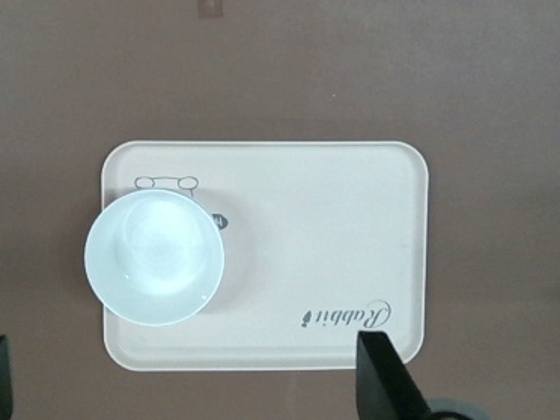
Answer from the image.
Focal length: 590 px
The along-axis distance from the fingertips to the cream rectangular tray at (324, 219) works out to 0.388m.
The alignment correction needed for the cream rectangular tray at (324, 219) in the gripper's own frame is 0.106m right and 0.063m down.
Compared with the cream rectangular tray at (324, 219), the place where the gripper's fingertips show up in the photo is lower.
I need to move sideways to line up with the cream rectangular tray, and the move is 0.106m right.
